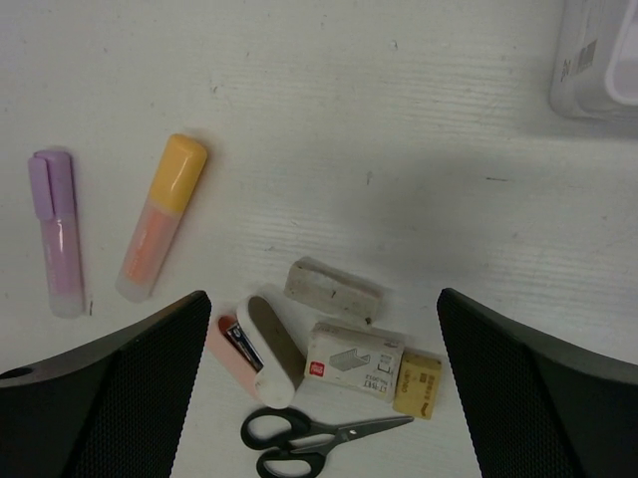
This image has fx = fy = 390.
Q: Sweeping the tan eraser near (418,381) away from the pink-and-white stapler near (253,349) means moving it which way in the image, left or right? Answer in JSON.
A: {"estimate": "right"}
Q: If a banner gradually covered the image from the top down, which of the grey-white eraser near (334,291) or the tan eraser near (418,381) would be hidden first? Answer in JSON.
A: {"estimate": "the grey-white eraser"}
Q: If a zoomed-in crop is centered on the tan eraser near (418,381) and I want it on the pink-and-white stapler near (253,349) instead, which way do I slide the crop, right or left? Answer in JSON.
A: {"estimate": "left"}
